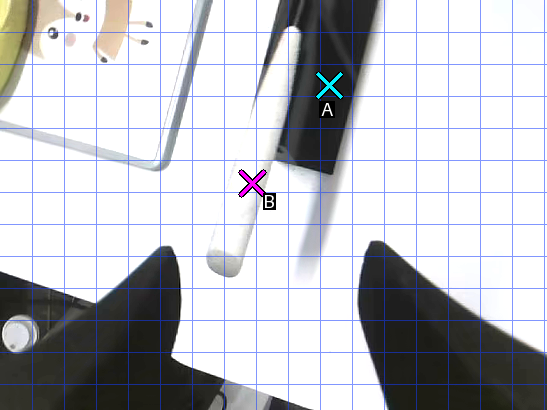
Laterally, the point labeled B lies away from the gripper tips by 7 mm left.
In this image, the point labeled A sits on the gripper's right.
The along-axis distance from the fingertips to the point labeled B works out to 84 mm.
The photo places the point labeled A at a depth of 339 mm.
